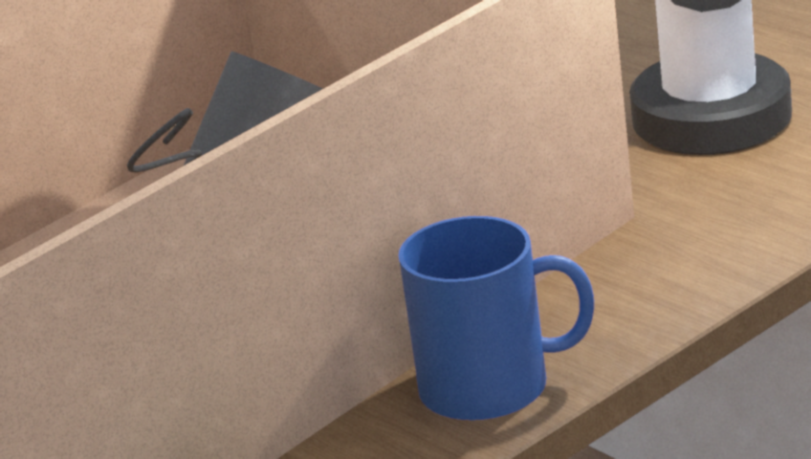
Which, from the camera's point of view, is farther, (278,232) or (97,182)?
(97,182)

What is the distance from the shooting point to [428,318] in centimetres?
148.5

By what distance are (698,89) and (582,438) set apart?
0.388 m

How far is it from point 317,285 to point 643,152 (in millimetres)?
416

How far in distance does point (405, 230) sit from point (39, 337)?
301 mm

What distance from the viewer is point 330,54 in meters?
1.874

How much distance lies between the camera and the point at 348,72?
6.125 feet

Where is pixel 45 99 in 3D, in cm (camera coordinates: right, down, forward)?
(-27.7, -10.0, 179.3)

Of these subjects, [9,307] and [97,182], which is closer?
[9,307]

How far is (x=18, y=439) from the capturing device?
1.335 meters

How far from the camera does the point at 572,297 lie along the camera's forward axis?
5.352ft

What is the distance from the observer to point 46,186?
5.956 feet

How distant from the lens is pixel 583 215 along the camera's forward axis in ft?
5.501

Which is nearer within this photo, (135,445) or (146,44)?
(135,445)

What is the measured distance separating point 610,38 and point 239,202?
357 millimetres

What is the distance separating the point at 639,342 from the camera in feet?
5.145

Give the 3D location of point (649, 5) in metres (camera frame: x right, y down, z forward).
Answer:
(0.216, -0.198, 2.060)
